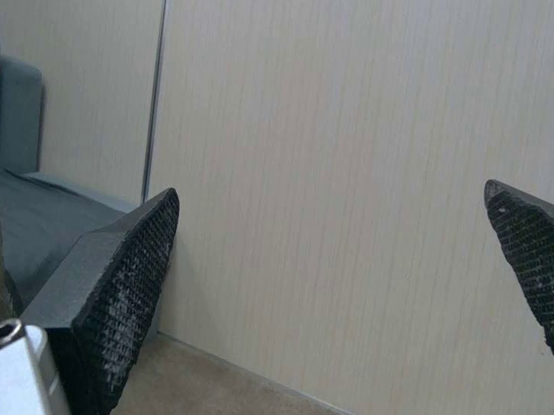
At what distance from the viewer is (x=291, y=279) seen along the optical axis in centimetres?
99.7

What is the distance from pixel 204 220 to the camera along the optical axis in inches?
42.38

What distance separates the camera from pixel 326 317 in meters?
0.972

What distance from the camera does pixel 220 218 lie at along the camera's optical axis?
3.464 feet

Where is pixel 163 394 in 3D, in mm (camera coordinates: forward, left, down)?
(923, 270, 337)

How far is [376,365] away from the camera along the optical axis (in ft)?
3.081

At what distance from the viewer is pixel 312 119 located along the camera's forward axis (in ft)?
3.029

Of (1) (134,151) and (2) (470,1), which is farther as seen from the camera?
(1) (134,151)

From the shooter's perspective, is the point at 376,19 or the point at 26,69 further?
the point at 26,69

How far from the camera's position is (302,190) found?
3.133ft

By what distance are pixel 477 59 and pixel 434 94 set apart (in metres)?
0.101

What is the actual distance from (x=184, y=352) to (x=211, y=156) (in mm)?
432

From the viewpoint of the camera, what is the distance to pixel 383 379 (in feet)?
3.071

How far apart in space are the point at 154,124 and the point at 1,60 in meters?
0.500

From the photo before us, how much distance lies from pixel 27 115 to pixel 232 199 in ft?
2.337

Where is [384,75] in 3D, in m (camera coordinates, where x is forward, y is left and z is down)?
(0.841, -0.250, -0.230)

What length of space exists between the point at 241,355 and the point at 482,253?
0.667m

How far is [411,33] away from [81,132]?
1.008m

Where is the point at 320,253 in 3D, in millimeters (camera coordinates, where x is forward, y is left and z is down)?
(957, -114, 90)

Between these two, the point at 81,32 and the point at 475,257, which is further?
the point at 81,32

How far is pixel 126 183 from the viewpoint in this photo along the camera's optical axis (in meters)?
1.164
